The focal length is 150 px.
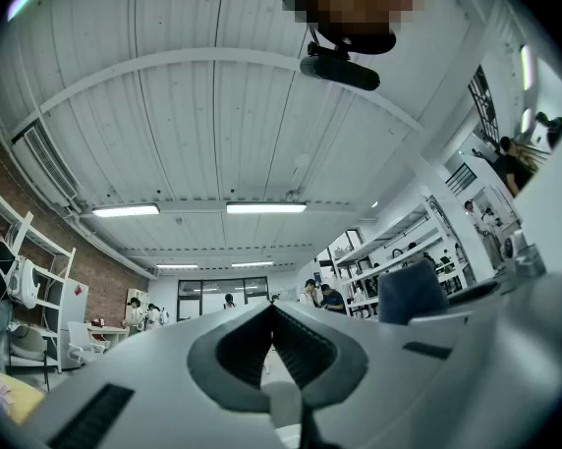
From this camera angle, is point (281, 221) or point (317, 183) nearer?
point (317, 183)

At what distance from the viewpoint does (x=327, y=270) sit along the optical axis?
6.690 m

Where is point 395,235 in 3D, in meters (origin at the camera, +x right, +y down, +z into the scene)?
(1.920, 0.172, 2.173)

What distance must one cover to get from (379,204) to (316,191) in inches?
265.66

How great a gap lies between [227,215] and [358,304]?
9.278ft

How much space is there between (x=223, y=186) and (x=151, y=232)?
2.215 m

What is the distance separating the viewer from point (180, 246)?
333.1 cm

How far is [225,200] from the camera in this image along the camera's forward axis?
7.630ft

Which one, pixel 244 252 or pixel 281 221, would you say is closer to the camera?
pixel 281 221

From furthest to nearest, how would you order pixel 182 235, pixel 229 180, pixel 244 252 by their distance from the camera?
pixel 244 252 → pixel 182 235 → pixel 229 180

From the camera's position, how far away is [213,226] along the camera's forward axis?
9.553 feet

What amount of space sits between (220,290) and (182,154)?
451.2 centimetres

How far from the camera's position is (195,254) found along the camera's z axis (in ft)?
11.694

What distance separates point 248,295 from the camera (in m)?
4.789

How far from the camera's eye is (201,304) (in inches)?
164.14

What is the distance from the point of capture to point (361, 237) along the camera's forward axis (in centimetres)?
839.1

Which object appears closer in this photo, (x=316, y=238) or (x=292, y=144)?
(x=292, y=144)

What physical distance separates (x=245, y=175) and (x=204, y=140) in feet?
2.375

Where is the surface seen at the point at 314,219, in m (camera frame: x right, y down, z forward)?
(0.782, -0.114, 3.388)

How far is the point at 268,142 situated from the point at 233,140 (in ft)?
1.395

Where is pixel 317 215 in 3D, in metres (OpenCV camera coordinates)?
(0.818, -0.197, 3.253)

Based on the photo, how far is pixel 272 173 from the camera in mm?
2080

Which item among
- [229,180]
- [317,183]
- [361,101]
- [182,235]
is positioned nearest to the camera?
[361,101]
